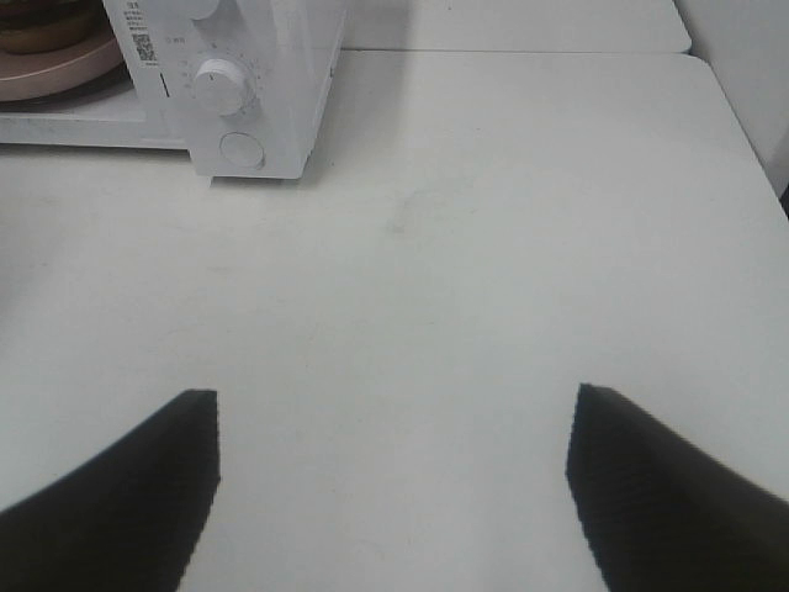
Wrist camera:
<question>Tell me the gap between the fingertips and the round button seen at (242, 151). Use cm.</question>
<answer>43.1 centimeters</answer>
